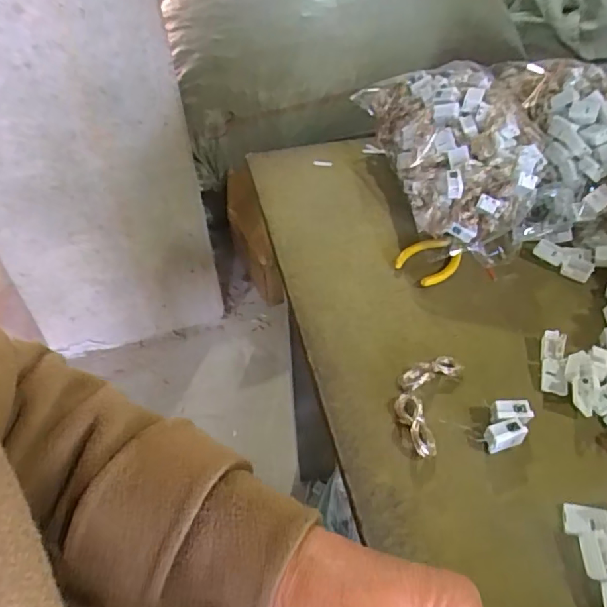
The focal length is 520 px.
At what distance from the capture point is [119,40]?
0.827 m

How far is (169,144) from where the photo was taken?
1.005 metres

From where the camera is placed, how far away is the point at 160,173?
1.038m

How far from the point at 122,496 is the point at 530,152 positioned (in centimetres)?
44.4

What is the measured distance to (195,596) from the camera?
0.235 m

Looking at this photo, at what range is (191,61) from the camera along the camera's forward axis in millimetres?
1260

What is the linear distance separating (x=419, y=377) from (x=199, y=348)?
1003mm

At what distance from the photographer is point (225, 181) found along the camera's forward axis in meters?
1.329

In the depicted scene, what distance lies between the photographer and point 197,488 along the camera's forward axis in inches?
9.48

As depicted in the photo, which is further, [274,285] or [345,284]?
[274,285]

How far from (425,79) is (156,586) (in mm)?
533

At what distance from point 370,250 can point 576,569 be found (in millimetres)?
310

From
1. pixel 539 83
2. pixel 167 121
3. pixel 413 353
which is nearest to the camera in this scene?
pixel 413 353

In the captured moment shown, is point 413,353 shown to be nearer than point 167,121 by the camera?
Yes

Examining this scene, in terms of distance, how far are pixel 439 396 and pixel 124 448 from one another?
24.3 cm

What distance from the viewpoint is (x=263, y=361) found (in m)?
1.296

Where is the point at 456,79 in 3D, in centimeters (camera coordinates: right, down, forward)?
(15.7, -23.0, 53.8)

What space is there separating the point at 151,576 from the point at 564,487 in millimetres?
272

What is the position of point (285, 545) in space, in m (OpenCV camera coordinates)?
(-0.008, 0.101, 0.219)

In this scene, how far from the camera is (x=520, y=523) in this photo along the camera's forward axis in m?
0.338

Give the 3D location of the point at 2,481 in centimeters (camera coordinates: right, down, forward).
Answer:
(-9.3, 5.5, 16.3)

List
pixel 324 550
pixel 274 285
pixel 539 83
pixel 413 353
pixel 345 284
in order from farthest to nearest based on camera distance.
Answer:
pixel 274 285
pixel 539 83
pixel 345 284
pixel 413 353
pixel 324 550

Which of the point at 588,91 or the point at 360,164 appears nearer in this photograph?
the point at 588,91
